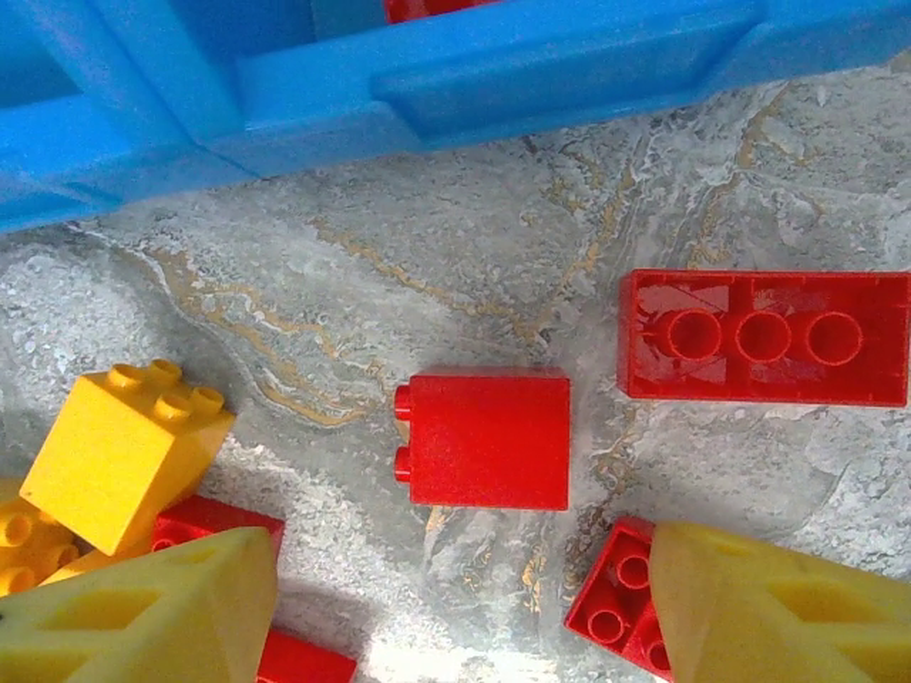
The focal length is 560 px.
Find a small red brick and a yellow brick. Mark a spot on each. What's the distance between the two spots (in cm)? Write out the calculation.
Small red brick: pixel (612, 598), depth ≈ 14.2 cm
Yellow brick: pixel (121, 450), depth ≈ 14.5 cm
Offset across the image ≈ 13.3 cm
Depth offset = 14.5 - 14.2 = 0.3 cm
Distance = √(offset across the image² + depth offset²) = √(13.3² + 0.3²) = 13.3 cm
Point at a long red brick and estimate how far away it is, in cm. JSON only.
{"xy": [763, 339], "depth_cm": 13.3}
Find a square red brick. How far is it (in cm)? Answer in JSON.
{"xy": [484, 441], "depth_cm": 13.3}
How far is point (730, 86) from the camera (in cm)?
13.0
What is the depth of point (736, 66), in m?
0.119
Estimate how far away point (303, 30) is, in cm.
15.3
